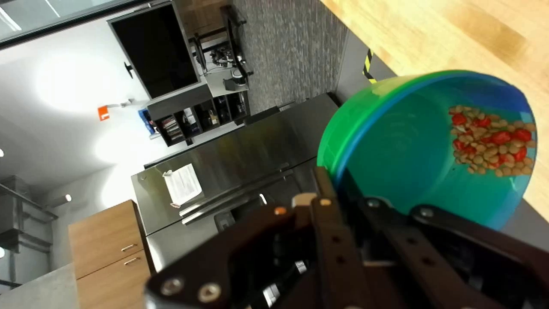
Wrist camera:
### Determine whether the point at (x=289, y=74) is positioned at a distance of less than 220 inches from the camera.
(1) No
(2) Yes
2

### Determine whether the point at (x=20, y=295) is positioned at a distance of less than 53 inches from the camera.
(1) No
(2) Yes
1

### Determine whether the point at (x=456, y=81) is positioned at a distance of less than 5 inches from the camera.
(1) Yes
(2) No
2

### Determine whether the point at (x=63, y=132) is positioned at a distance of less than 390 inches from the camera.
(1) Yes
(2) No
1

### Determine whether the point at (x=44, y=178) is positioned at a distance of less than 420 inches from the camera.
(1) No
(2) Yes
2

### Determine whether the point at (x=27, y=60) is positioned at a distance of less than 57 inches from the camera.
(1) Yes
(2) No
2

